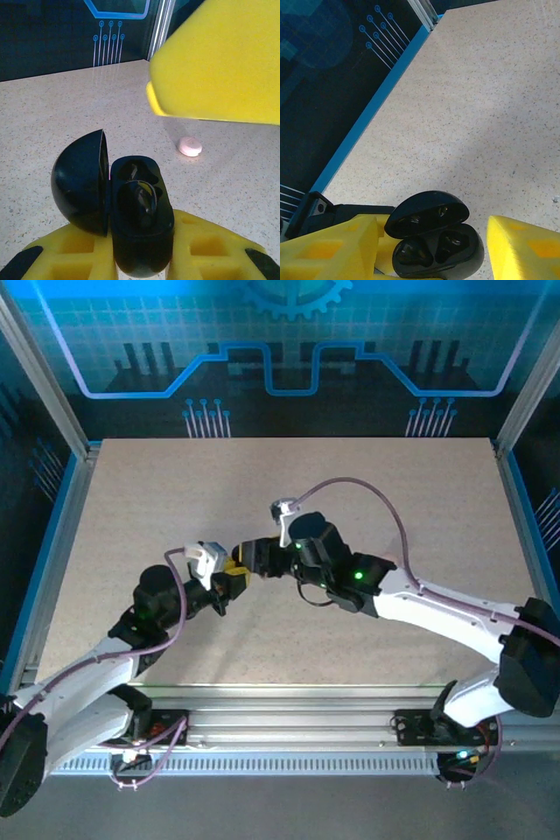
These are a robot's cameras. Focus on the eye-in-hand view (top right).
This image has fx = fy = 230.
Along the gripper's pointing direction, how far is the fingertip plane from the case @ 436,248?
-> 0.012 m
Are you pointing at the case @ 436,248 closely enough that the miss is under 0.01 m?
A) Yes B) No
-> B
